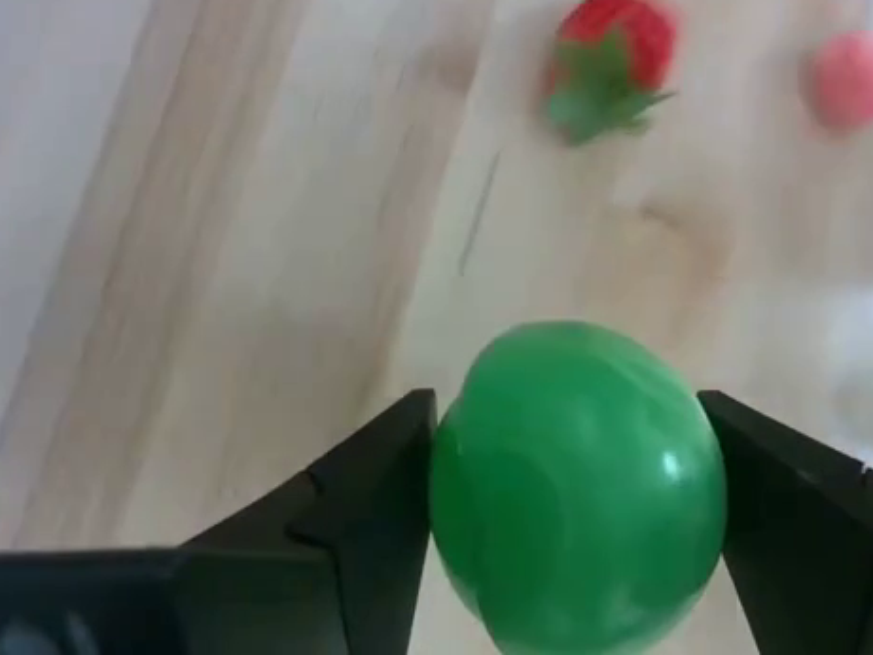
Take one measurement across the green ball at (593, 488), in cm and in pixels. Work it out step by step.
Real size ≈ 4.1 cm
Endpoints: (430, 488), (726, 488)
Size in the image = 726 - 430 = 296 px
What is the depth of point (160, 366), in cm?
13.1
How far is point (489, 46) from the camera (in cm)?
16.4
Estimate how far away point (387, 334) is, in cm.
15.0
